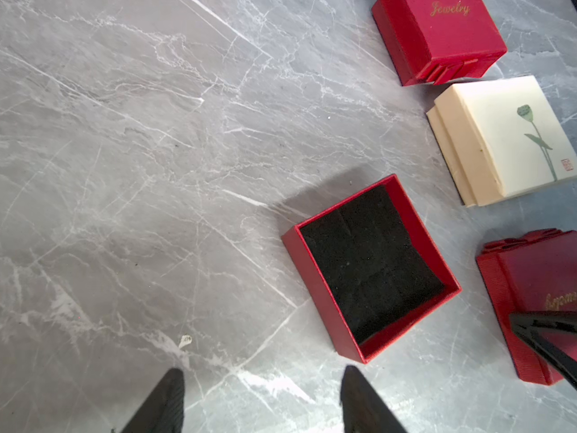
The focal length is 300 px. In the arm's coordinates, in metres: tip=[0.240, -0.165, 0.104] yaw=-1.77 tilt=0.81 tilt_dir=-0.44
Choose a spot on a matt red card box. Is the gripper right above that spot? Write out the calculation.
Matt red card box: pixel (373, 270)
Spot straight below the gripper: (228, 351)
Error right in the image ≈ 0.096 m
Error up in the image ≈ 0.046 m
Image right, in the arm's axes = (cos(yaw), sin(yaw)) = (cos(-1.77), sin(-1.77)) = (-0.198, -0.980)
Image up, in the arm's axes = (-sin(yaw), cos(yaw)) = (0.980, -0.198)
Move = error right · image right + error up · image up = 0.096 · (-0.198, -0.980) + 0.046 · (0.980, -0.198) = (0.026, -0.103) m
New position = tip + move = (0.240, -0.165) + (0.026, -0.103) = (0.266, -0.268) m
Distance to move = √(0.026² + (-0.103)²) = 0.106 m
Lined up (within 0.02 m)? 0.106 ≥ 0.02, so no
